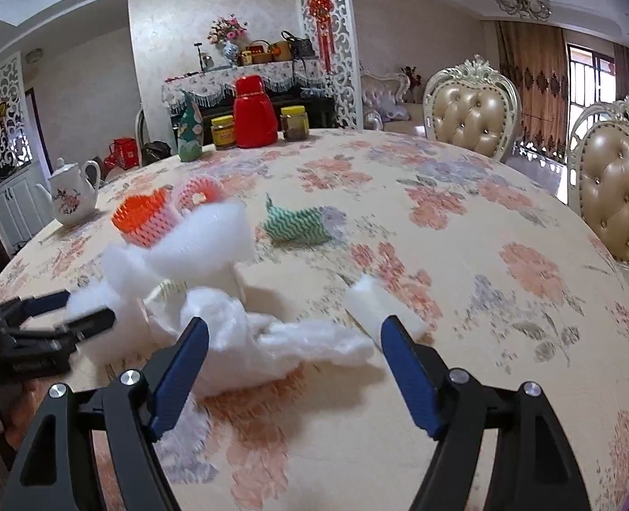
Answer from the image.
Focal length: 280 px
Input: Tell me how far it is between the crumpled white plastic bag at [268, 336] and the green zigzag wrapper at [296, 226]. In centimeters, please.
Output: 18.5 cm
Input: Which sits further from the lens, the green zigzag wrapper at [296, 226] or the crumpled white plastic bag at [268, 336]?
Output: the green zigzag wrapper
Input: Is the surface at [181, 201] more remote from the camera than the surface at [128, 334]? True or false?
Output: true
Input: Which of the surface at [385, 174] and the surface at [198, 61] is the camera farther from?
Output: the surface at [198, 61]
